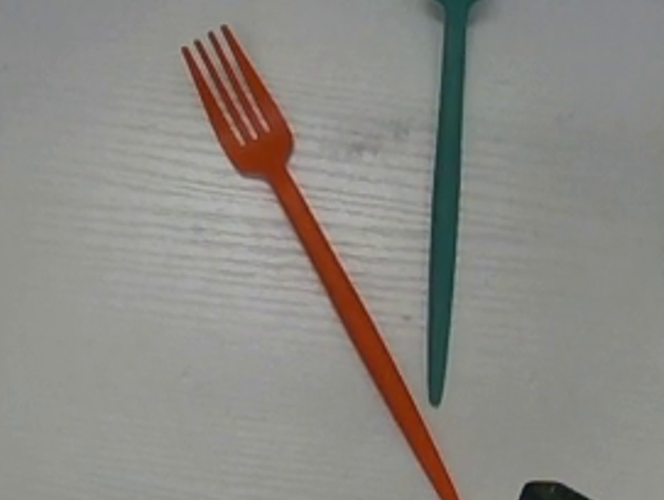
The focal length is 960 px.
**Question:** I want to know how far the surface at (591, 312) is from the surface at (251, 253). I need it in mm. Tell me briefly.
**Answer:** The 3D distance between the surface at (591, 312) and the surface at (251, 253) comes to 111 mm.

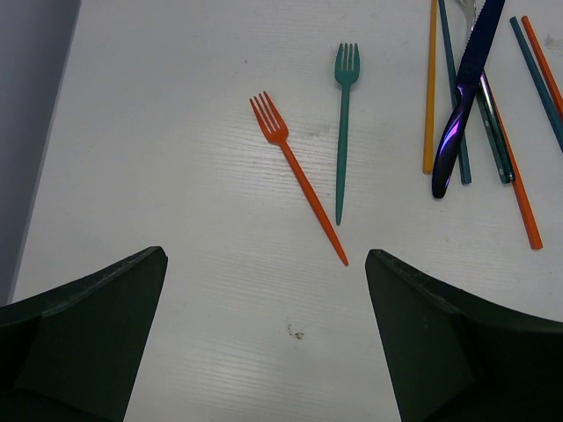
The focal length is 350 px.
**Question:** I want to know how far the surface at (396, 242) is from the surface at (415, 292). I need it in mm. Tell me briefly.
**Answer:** The 3D distance between the surface at (396, 242) and the surface at (415, 292) comes to 217 mm.

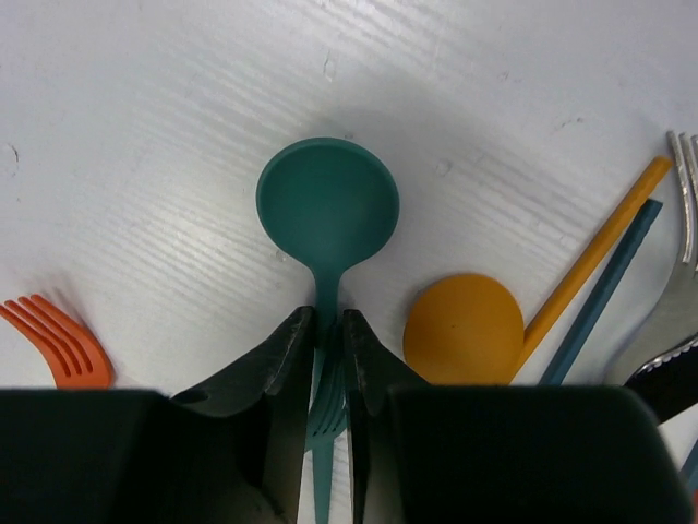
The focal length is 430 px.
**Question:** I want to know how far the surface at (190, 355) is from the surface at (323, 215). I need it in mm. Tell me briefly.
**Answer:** The 3D distance between the surface at (190, 355) and the surface at (323, 215) comes to 76 mm.

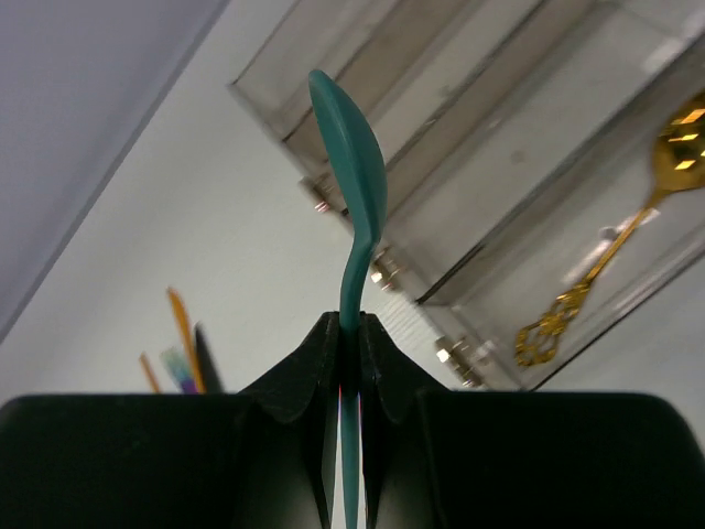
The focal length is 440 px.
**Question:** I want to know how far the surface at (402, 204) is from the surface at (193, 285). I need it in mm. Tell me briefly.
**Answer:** The 3D distance between the surface at (402, 204) and the surface at (193, 285) comes to 230 mm.

